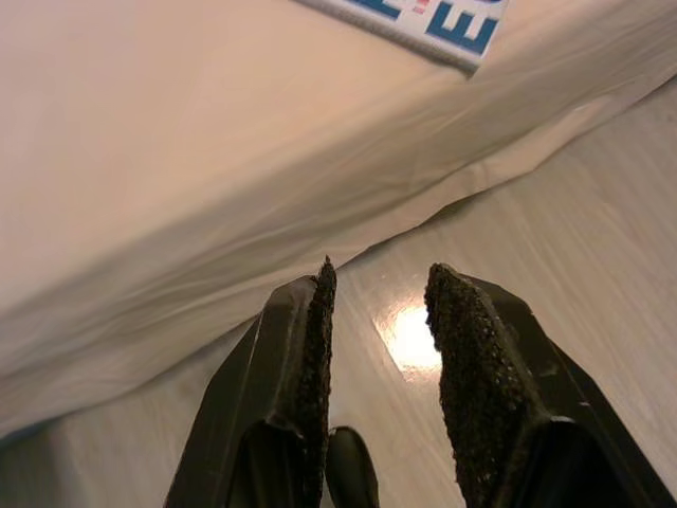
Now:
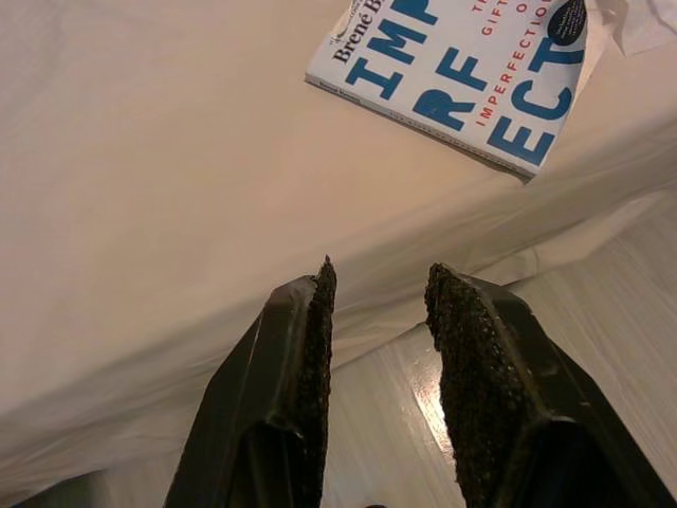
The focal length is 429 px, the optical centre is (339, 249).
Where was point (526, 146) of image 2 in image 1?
[467, 35]
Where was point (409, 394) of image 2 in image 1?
[367, 320]
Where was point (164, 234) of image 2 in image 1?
[70, 155]
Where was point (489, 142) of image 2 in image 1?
[428, 32]
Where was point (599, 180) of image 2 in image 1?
[545, 77]
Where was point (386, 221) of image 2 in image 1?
[321, 127]
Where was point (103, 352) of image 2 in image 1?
[14, 291]
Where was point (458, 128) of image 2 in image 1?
[394, 17]
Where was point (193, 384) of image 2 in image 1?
[130, 321]
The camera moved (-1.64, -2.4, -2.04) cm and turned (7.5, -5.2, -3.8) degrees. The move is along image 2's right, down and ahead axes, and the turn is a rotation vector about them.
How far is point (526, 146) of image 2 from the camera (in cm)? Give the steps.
Same point in image 1: (467, 35)
Lens distortion: small
With the camera's turn undone = (467, 35) rotated by (-7.5, 5.2, 3.8) degrees = (515, 105)
Disparity in y = 105 - 146 = -41 px
Pixels from centre = 105 - 249 = -144 px
Depth = (focal length * move down - pixels from centre * move ahead) / disparity = (429 * (-2.4) - (-144) * (-2.04)) / (-41) = (-1029.6 - 293.76) / (-41) = -1323.36 / (-41) = 32.3 cm
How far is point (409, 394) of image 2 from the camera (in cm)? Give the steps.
Same point in image 1: (367, 320)
Lens distortion: small
With the camera's turn undone = (367, 320) rotated by (-7.5, 5.2, 3.8) degrees = (401, 383)
Disparity in y = 383 - 394 = -11 px
Pixels from centre = 383 - 249 = 134 px
Depth = (focal length * move down - pixels from centre * move ahead) / disparity = (429 * (-2.4) - 134 * (-2.04)) / (-11) = (-1029.6 - (-273.36)) / (-11) = -756.24 / (-11) = 68.7 cm
